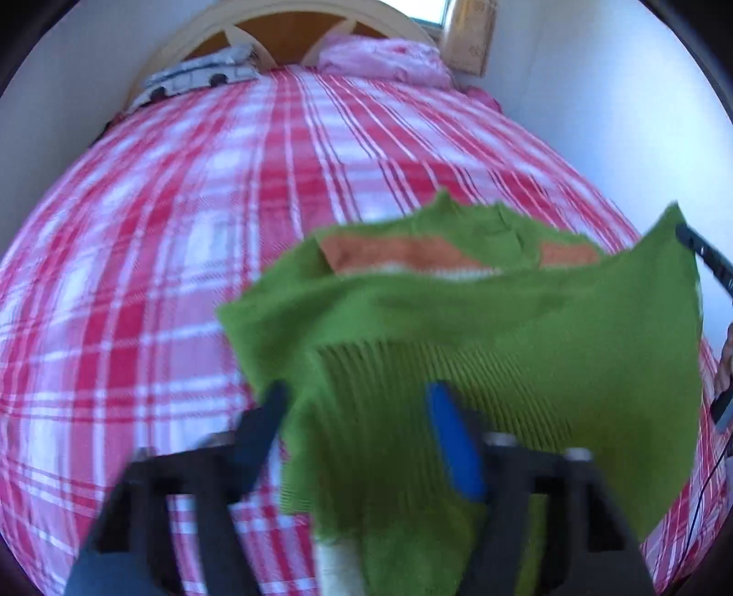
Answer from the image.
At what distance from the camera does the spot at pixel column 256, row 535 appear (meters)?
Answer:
0.102
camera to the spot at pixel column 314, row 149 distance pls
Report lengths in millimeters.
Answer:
330
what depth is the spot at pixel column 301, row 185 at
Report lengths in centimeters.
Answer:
26.9
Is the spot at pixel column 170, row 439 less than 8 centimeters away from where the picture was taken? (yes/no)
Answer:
no
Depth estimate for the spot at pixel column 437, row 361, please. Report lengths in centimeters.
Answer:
13.3
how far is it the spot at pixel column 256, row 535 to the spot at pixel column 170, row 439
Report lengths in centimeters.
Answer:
7.3
